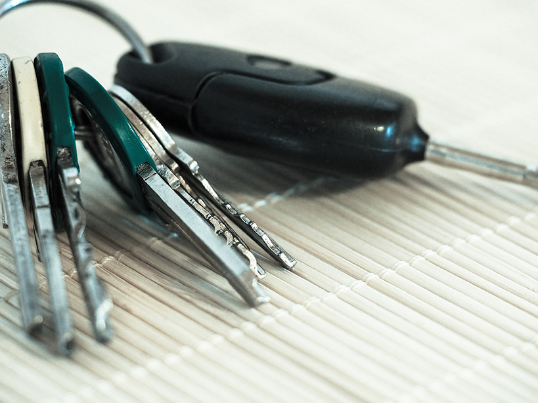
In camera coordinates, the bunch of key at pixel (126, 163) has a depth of 0.184 meters.
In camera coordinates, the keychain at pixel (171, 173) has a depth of 0.185 meters.
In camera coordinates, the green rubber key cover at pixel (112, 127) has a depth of 0.183 meters.
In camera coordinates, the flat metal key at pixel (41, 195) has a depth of 0.173 meters.
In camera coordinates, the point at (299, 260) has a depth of 0.194 meters.
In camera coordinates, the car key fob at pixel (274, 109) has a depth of 0.200 meters.
